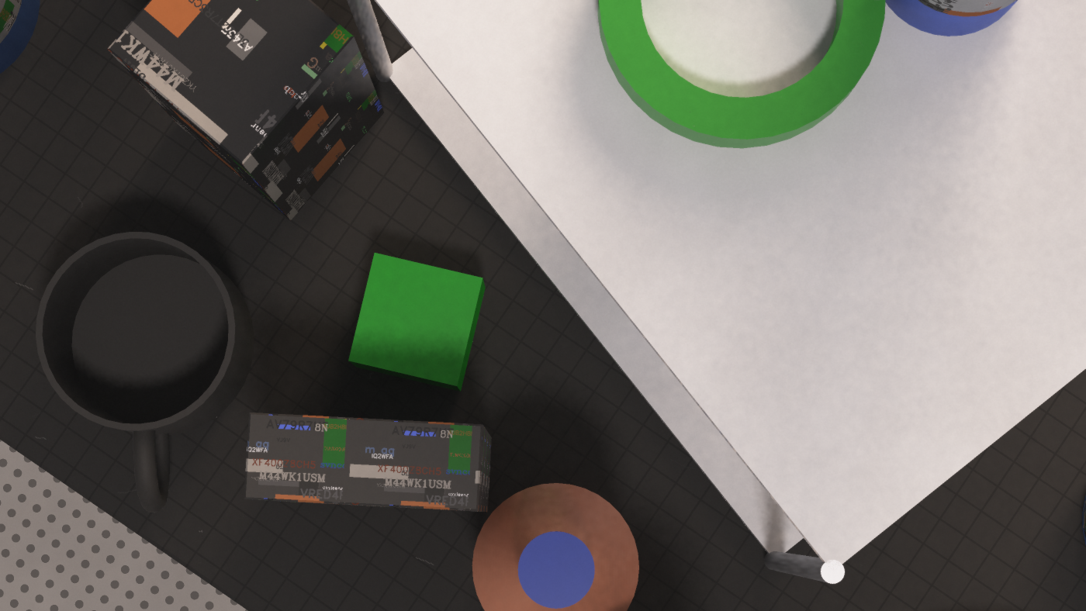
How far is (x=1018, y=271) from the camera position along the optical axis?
3.273 feet

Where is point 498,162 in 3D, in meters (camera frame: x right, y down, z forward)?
(-0.021, -0.068, 1.253)

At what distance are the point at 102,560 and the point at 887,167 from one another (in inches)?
39.99

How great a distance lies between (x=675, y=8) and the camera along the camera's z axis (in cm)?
100.6

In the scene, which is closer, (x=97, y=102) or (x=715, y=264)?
(x=715, y=264)

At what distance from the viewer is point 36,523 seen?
1.88 meters

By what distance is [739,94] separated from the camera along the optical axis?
1.00 metres

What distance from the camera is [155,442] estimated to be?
1.23 meters

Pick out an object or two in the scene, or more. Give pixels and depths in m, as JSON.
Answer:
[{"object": "cube", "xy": [417, 322], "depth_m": 1.203}, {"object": "box", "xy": [368, 462], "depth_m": 1.071}]

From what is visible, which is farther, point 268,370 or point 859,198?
point 268,370

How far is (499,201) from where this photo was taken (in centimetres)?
125.1

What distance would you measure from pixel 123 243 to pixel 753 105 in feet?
1.14

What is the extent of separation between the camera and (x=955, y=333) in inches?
39.20

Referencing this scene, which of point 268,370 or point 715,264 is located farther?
point 268,370

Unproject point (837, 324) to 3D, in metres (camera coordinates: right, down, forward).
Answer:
(0.112, 0.007, 0.996)

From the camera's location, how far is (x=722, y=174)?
3.283 ft

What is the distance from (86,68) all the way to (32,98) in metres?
0.03

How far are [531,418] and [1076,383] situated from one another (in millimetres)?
261
